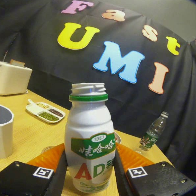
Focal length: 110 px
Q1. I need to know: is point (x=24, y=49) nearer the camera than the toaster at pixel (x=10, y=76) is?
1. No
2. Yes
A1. 1

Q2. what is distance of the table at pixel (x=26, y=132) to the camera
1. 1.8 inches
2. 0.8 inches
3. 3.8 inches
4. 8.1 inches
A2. 4

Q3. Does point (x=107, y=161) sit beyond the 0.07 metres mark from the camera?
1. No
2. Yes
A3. 2

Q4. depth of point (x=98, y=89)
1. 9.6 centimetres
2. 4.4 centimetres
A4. 1

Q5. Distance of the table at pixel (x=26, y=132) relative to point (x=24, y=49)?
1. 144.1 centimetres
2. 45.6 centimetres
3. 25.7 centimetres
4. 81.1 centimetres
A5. 4

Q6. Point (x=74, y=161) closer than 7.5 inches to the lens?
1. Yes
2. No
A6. 1

